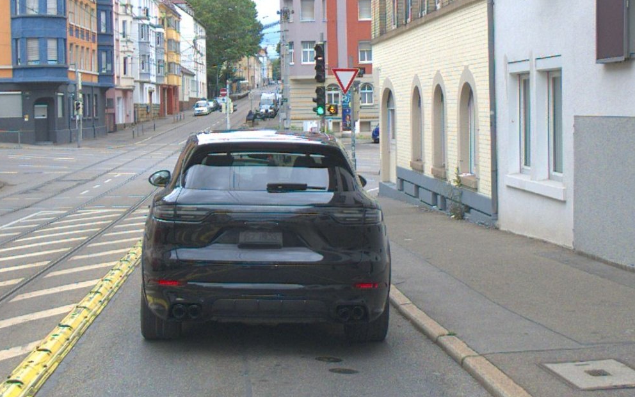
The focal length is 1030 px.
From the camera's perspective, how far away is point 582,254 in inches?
517

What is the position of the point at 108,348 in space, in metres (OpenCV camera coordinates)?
(-1.60, 1.09, 7.89)

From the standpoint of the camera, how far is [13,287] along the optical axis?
1144 cm

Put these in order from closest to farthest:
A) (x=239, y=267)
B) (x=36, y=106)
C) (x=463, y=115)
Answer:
(x=239, y=267)
(x=463, y=115)
(x=36, y=106)

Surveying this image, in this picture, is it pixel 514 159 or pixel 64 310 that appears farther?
pixel 514 159

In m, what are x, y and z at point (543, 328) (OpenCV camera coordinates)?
(1.80, 0.99, 8.46)

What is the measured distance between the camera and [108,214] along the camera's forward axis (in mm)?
23526

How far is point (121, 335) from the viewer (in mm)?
8509

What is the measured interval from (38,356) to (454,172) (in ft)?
49.4

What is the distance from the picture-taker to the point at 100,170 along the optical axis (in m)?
45.9

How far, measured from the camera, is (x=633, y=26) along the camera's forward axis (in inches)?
456

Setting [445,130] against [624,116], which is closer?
[624,116]

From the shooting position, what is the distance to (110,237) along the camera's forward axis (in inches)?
709

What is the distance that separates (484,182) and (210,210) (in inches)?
472

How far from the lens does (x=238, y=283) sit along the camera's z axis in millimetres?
7426

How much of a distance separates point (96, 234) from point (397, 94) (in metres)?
11.7

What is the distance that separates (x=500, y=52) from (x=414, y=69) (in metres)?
8.27

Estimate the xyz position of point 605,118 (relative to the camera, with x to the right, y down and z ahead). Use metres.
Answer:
(3.39, -0.91, 12.36)

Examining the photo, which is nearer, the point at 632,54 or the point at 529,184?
the point at 632,54

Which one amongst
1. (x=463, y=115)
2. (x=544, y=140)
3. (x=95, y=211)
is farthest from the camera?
(x=95, y=211)

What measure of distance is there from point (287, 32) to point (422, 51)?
4589 cm

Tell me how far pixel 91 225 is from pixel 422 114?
8.98 m

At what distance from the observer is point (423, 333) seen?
348 inches
